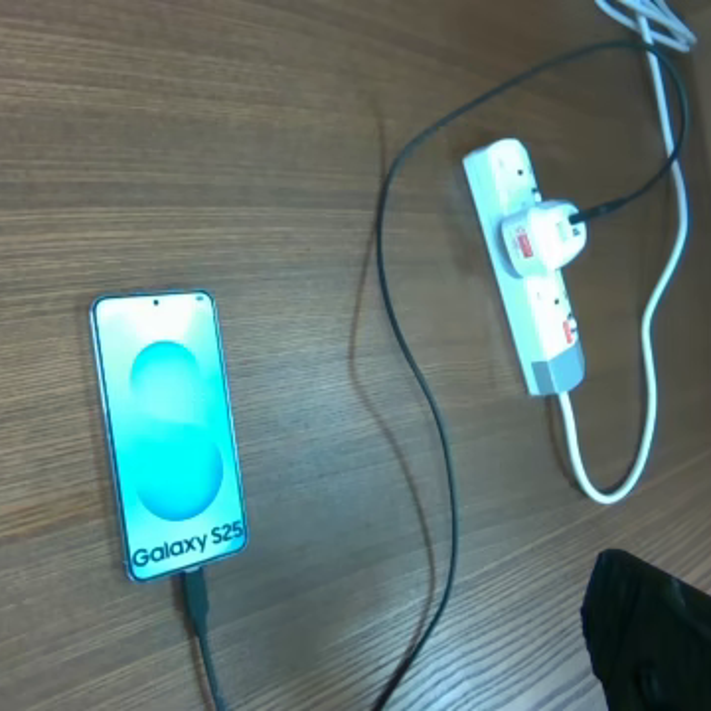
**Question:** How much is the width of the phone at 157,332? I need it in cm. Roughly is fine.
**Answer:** 7

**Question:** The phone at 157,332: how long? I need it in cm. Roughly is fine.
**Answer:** 14

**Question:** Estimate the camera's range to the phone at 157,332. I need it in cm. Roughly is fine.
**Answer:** 34

